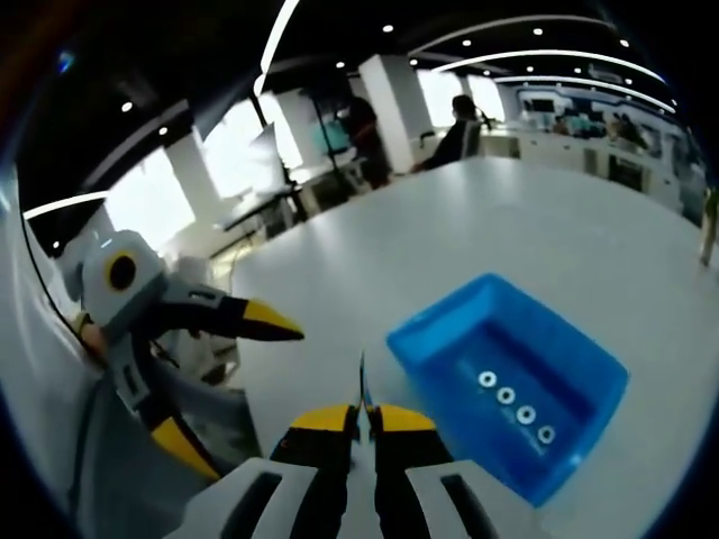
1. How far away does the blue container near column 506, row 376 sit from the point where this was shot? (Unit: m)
0.173 metres or so.
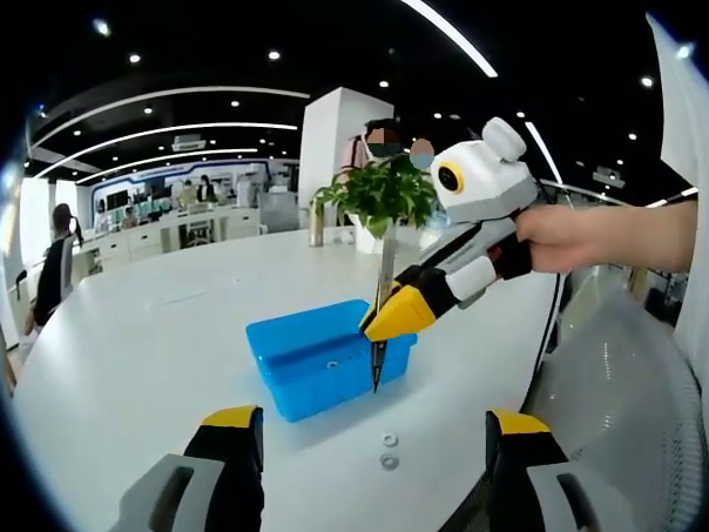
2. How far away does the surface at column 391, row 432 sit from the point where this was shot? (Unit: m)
0.193 metres or so.
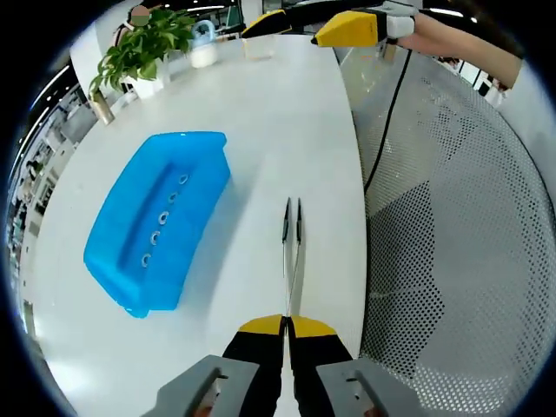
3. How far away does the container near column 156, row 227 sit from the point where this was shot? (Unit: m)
0.165 metres or so.
